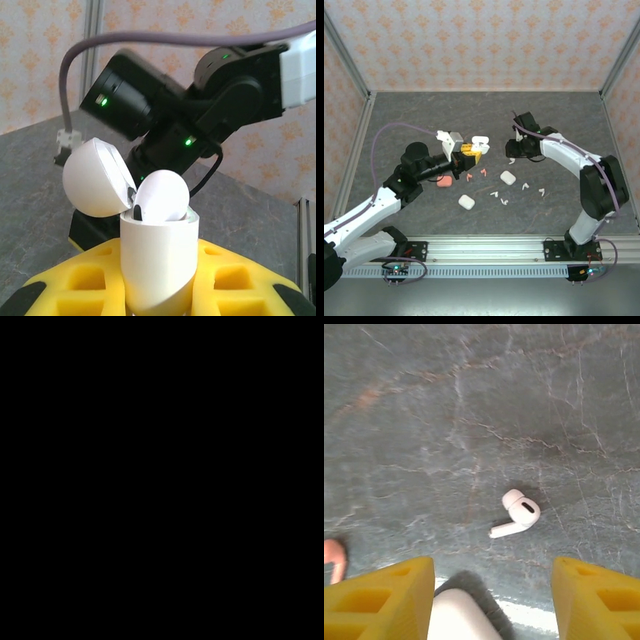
Is the separation between the tiny white stemmed earbud at 516,513 and the tool tip below 10 centimetres? Reply YES or NO. YES
